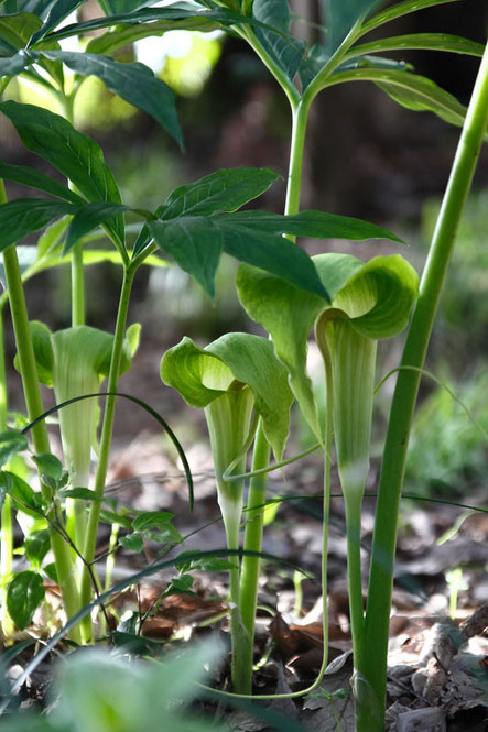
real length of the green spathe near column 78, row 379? 9.8 cm.
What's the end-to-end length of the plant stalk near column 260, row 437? 26.4 cm.
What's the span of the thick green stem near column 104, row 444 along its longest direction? 16.0 cm.
